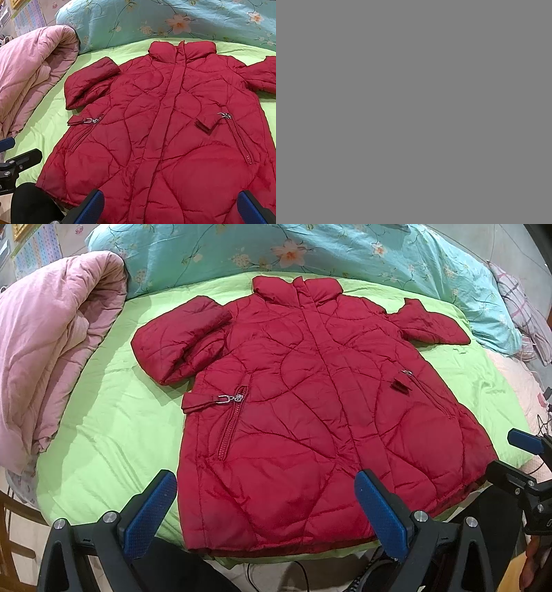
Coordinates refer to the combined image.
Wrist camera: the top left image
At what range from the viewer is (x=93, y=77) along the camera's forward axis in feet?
1.712

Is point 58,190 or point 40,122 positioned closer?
point 58,190

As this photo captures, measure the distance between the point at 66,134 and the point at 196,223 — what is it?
0.372 meters

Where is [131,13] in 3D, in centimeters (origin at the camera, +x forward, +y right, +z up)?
(63.8, -5.0, 44.9)

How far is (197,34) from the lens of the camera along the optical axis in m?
0.606

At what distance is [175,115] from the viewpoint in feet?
1.161

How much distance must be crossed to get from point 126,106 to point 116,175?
7.88 inches

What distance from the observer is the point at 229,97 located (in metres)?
0.350

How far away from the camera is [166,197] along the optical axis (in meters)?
0.215

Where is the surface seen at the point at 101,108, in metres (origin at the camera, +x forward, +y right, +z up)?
(0.460, -0.105, 0.011)

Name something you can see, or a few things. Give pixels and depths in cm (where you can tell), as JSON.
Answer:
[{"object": "floral duvet", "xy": [219, 11], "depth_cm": 50.6}, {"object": "pink quilt", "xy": [16, 77]}]

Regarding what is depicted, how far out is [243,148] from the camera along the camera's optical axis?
0.763 feet

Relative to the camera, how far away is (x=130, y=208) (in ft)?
0.774

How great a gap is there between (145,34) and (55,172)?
25.85 inches

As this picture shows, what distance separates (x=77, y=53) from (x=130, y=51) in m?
0.350

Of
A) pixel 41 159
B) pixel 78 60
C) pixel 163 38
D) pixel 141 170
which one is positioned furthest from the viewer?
pixel 78 60

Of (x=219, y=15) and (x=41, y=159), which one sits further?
(x=219, y=15)

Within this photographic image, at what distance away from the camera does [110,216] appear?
0.236 metres
